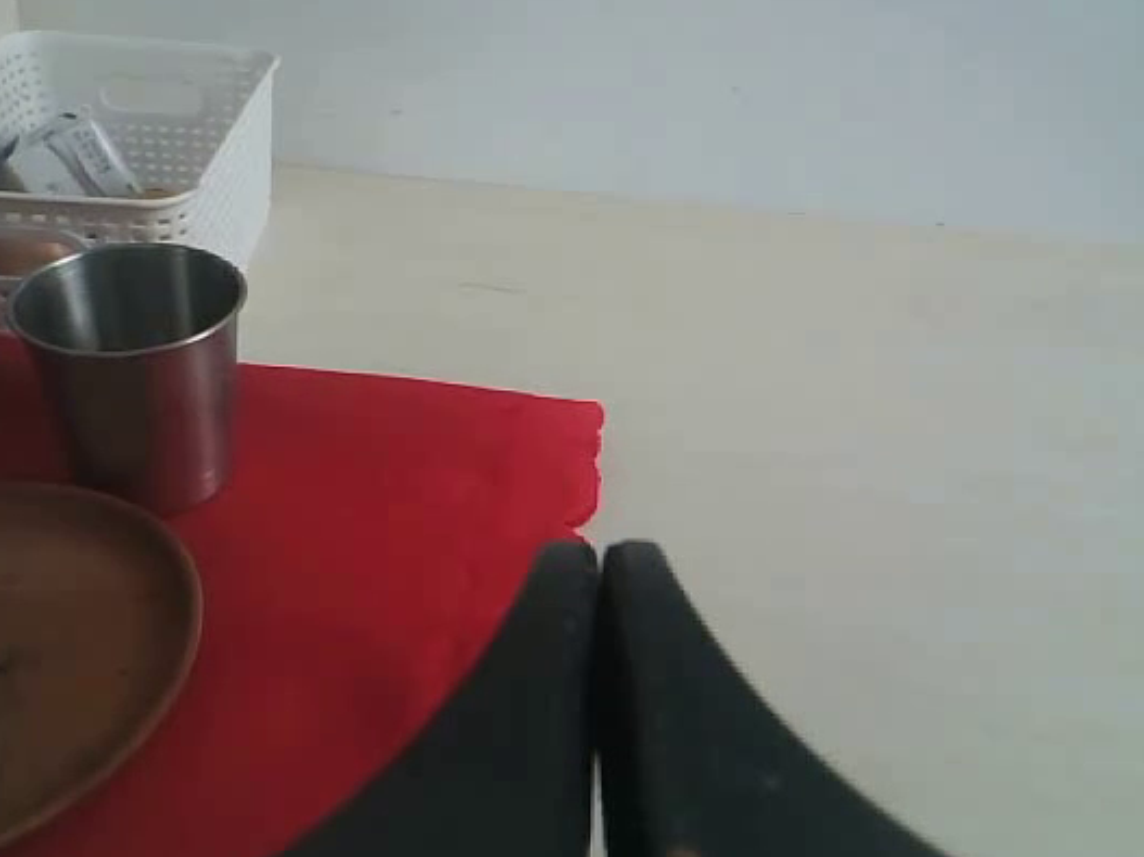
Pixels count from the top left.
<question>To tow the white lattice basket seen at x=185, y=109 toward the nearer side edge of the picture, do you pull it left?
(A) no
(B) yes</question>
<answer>B</answer>
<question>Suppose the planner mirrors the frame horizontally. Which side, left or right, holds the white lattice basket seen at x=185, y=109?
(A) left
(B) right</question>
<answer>B</answer>
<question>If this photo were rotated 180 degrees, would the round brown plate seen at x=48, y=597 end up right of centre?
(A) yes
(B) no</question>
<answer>A</answer>
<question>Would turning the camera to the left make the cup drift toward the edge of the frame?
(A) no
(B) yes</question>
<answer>A</answer>
